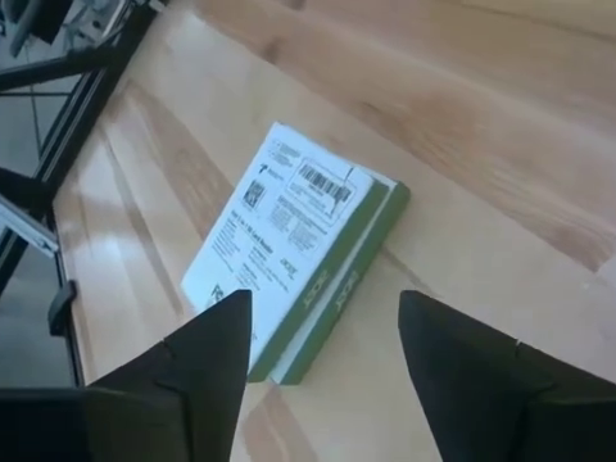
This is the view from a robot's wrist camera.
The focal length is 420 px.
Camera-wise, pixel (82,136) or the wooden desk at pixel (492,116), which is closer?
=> Between pixel (82,136) and the wooden desk at pixel (492,116), the lens is nearest to the wooden desk at pixel (492,116).
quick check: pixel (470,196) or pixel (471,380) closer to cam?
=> Between pixel (471,380) and pixel (470,196), the nearer to the camera turns out to be pixel (471,380).
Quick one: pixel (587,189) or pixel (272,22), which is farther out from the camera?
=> Of pixel (272,22) and pixel (587,189), the camera is farther from pixel (272,22).
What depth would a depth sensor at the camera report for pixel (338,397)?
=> From the look of it, pixel (338,397) is 20.1 cm from the camera.
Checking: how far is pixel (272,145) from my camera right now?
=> The depth of pixel (272,145) is 23.2 cm.
